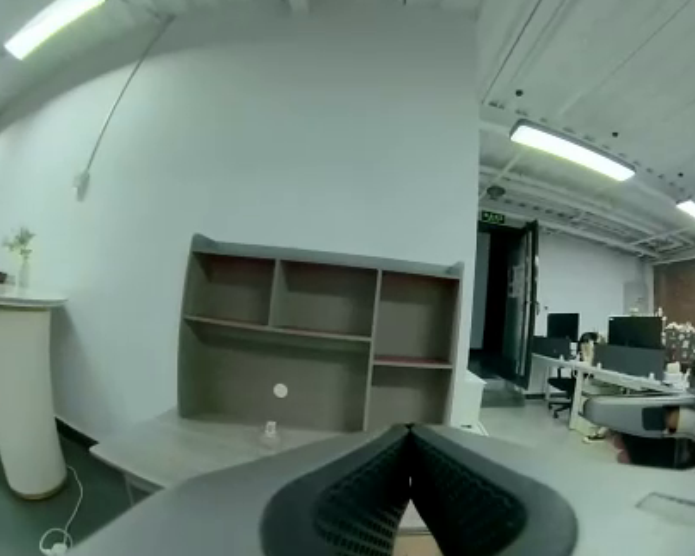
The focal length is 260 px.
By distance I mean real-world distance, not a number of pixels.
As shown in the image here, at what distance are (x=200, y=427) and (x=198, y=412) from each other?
0.126 m

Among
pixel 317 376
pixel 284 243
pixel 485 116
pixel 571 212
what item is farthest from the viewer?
pixel 571 212

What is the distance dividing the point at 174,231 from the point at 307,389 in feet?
2.591

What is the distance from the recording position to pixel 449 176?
2.994 feet

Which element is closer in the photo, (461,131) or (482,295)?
(461,131)

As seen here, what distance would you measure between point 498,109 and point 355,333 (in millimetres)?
2166

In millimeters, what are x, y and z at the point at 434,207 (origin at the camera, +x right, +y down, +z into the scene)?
(310, -264, 899)

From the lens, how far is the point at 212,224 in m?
0.965

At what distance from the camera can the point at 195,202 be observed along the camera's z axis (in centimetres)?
98.7

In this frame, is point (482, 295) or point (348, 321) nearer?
point (348, 321)

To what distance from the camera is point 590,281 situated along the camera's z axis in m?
3.132

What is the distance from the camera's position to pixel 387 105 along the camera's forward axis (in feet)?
3.204

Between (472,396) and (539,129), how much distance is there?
177.3 centimetres

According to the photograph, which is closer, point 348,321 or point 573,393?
point 348,321

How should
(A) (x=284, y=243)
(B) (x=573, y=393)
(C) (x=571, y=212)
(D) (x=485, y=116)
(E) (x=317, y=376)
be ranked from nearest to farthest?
(E) (x=317, y=376), (A) (x=284, y=243), (D) (x=485, y=116), (B) (x=573, y=393), (C) (x=571, y=212)

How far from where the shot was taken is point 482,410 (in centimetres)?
278.6

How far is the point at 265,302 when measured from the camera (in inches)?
34.98

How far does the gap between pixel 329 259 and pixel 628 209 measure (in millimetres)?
4114

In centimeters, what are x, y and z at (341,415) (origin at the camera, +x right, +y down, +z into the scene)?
(-3.5, 46.5, 82.3)

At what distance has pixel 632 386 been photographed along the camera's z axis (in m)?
1.248

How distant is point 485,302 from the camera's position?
3623 millimetres

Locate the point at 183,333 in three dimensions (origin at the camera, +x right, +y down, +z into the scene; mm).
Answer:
(-533, 166, 792)

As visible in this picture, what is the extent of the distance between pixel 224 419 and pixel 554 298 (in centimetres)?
433.3
